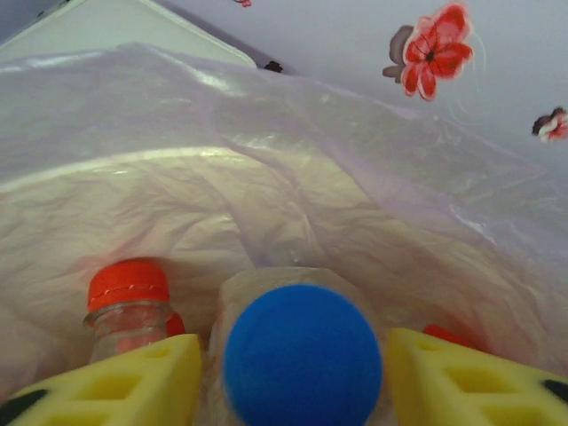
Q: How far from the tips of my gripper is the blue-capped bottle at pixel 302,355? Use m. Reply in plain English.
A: Distance from the claw tips to the blue-capped bottle at pixel 302,355 is estimated at 0.016 m.
